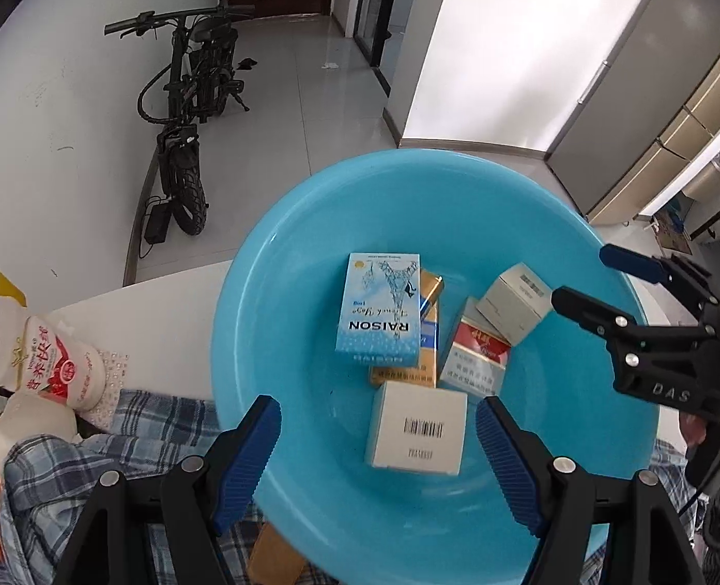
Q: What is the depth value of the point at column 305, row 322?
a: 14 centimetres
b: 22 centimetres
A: b
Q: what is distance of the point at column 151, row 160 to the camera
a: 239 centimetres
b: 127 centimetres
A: b
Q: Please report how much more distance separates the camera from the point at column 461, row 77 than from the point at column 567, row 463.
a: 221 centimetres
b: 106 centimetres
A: b
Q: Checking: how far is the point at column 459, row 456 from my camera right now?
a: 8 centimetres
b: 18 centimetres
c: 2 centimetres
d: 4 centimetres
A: b
